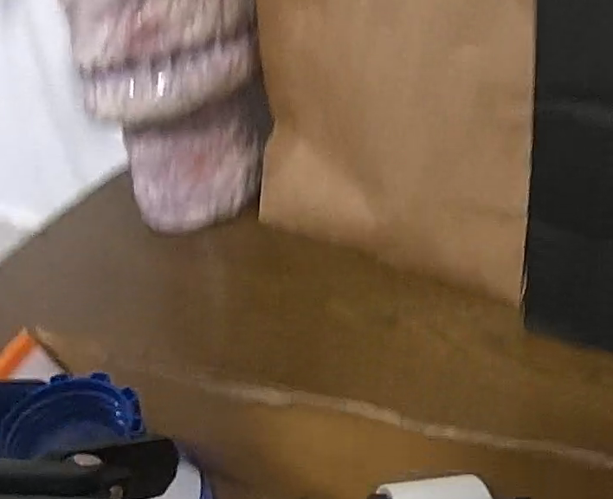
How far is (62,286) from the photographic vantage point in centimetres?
45.2

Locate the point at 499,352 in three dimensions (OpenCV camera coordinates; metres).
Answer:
(0.096, 0.051, 0.309)

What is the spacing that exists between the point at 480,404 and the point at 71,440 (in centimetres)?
18.3

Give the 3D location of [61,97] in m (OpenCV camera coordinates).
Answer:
(-0.284, -0.179, 0.690)

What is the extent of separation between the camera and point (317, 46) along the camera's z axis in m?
0.372

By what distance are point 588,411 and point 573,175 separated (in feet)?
0.355

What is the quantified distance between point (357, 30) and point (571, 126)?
14.1 cm

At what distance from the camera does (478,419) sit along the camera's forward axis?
0.277 metres

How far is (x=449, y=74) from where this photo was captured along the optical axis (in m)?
0.313

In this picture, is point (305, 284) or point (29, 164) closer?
point (305, 284)

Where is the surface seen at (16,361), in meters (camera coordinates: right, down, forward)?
(-0.134, 0.045, 0.271)

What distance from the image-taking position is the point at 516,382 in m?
0.291

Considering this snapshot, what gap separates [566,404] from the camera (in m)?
0.273

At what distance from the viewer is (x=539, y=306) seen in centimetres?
30.7

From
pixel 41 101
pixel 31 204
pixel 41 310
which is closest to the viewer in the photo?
pixel 41 310

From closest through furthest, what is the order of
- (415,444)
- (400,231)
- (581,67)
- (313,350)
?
(415,444)
(581,67)
(313,350)
(400,231)

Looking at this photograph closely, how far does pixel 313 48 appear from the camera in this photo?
14.80 inches

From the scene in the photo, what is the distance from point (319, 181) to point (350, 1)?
120 mm

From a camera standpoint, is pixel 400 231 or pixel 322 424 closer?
pixel 322 424

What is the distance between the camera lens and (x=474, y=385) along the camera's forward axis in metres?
0.295

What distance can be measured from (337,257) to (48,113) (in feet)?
1.635

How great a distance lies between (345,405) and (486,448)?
4.9cm

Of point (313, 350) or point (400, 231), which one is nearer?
point (313, 350)
